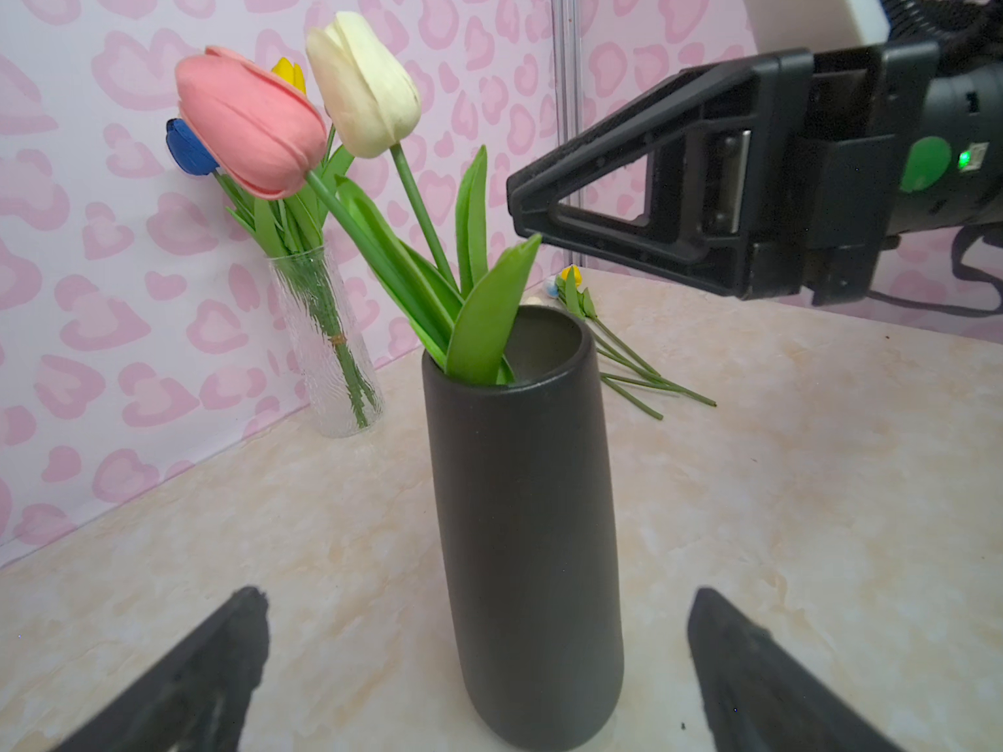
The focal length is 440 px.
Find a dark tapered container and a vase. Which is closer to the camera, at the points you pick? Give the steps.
Dark tapered container: at (521, 466), depth ≈ 15.7 cm
Vase: at (342, 387), depth ≈ 49.3 cm
Comparison: 15.7 < 49.3
Closer to the camera: dark tapered container
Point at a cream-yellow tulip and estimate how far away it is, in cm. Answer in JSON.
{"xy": [368, 91], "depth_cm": 15.6}
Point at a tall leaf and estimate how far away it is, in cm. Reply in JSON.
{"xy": [486, 319], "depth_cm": 14.1}
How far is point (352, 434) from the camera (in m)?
0.508
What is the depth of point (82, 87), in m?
0.401
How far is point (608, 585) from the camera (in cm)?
20.2
